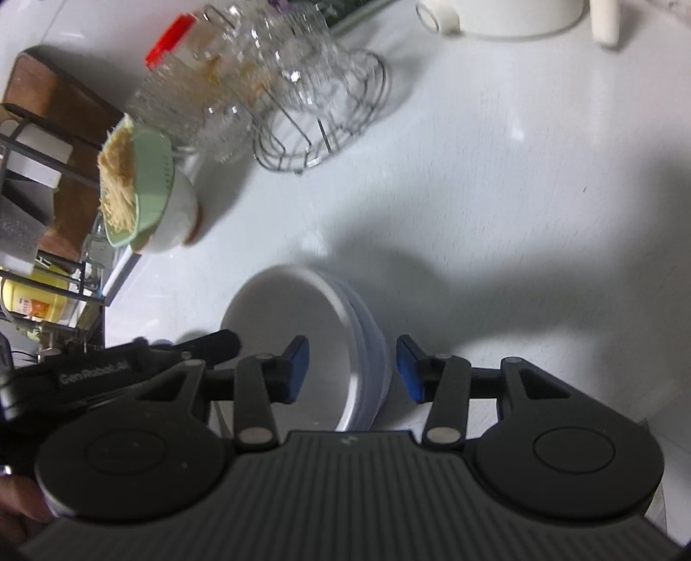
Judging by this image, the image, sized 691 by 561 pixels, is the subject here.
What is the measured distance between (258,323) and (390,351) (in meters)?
0.085

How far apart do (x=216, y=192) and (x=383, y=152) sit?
0.740 ft

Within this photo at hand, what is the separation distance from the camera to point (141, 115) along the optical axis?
0.844 feet

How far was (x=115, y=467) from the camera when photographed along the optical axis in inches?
1.45

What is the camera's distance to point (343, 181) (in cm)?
25.9

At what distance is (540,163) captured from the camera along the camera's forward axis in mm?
176

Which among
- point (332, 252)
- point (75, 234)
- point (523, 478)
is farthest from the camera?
point (75, 234)

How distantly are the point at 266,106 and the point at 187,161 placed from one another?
196 millimetres

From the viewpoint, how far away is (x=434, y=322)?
0.620ft

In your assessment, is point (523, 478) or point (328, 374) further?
point (328, 374)

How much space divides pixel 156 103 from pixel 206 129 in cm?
6.8

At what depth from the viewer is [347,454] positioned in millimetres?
51

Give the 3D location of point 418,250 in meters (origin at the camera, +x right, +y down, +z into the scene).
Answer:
(0.045, -0.009, 0.208)

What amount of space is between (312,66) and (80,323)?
36.40 inches

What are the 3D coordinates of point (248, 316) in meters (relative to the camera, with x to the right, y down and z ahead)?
(-0.060, 0.031, 0.181)

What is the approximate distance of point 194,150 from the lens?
339mm

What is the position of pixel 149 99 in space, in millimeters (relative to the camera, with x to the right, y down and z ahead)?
(-210, -173, 254)

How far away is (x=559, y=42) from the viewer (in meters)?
0.181

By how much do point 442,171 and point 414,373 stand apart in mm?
161

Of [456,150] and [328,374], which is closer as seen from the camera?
[328,374]

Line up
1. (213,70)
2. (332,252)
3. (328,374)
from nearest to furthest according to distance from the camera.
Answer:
(328,374) → (332,252) → (213,70)

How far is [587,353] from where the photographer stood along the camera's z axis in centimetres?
13.5

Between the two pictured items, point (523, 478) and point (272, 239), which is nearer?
point (523, 478)
